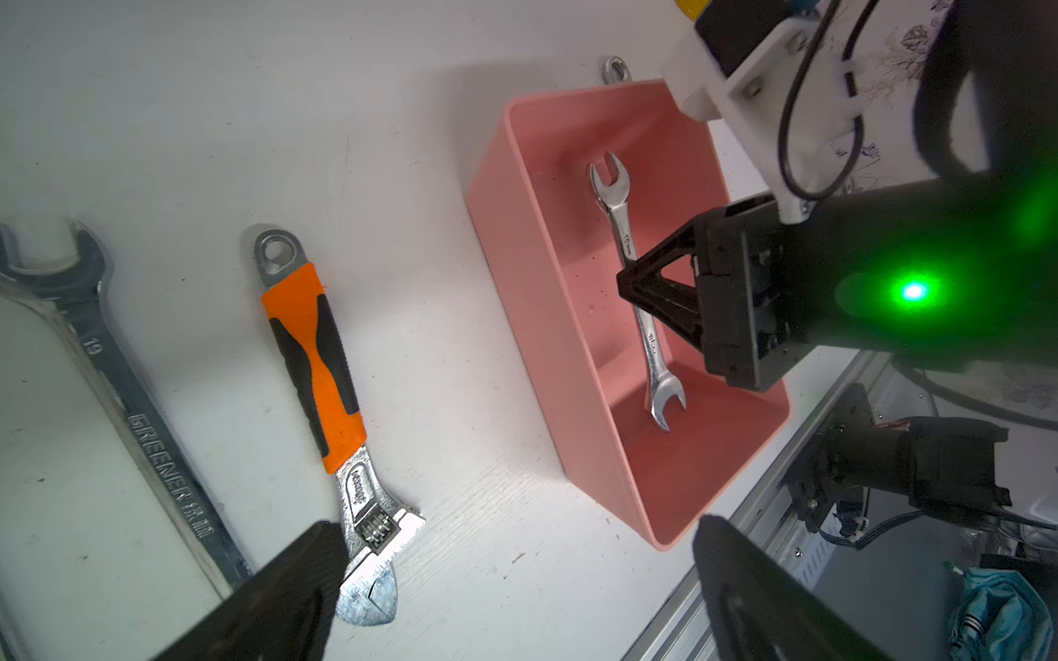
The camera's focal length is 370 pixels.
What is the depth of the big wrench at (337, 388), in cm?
18.5
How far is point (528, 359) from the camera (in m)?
0.252
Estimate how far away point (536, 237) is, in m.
0.182
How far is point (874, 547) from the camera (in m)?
0.466
